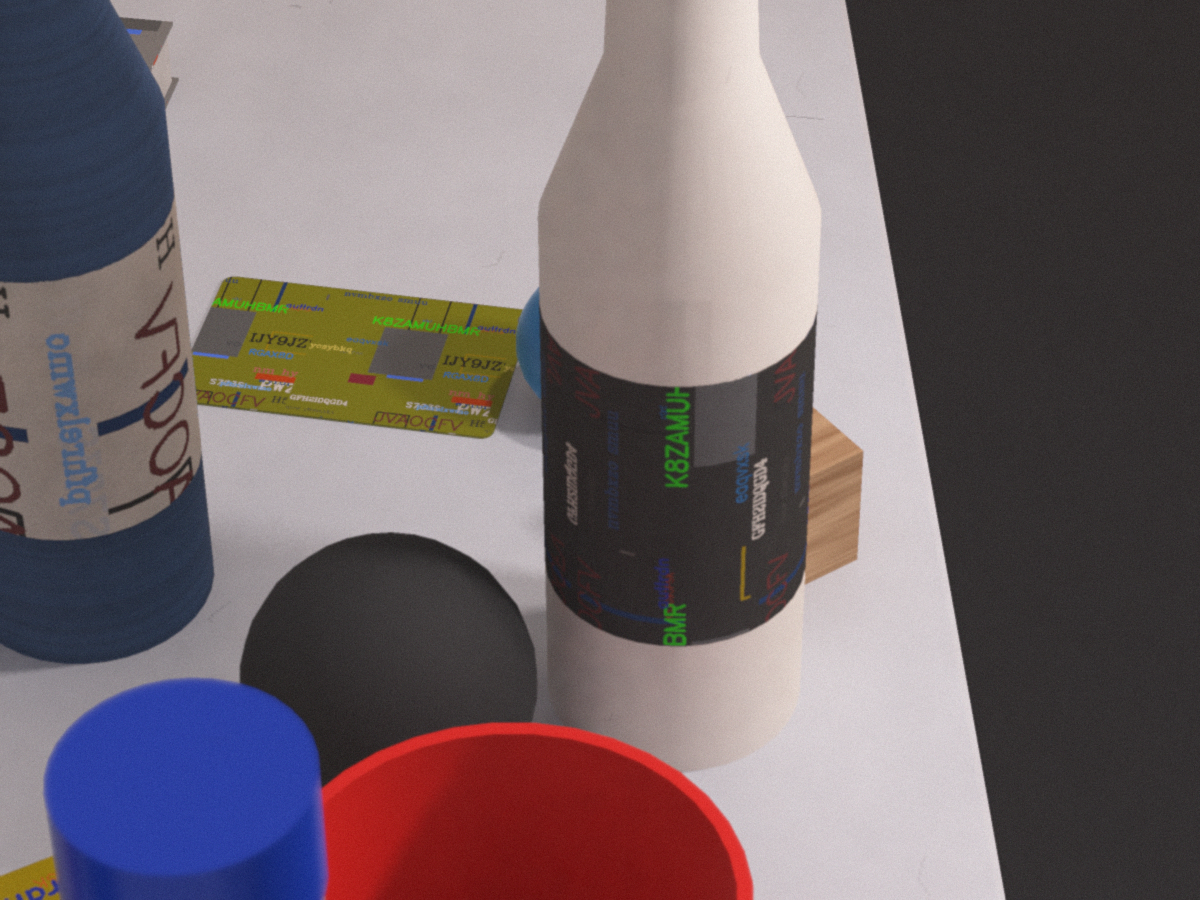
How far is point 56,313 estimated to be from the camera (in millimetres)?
753

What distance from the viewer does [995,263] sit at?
2.165 m

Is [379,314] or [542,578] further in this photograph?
[379,314]

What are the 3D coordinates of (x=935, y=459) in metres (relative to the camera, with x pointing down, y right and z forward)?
(0.006, 0.198, 2.021)

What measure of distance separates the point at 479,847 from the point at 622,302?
118 mm

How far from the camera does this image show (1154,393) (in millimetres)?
2066

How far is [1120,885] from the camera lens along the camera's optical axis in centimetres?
176.4

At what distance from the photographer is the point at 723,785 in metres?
0.789

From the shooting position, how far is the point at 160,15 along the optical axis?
1.035m

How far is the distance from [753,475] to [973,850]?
0.343ft

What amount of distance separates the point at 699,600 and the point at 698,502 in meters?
0.029

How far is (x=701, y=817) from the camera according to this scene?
2.104 ft

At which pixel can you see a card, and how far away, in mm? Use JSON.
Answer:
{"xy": [356, 357], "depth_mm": 908}

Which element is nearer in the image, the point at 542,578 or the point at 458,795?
the point at 458,795

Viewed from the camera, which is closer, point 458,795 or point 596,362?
point 458,795

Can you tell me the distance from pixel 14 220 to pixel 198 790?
382mm

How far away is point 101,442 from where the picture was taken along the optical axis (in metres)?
0.779

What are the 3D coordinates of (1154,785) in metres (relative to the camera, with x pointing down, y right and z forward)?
(0.178, 0.294, 1.818)
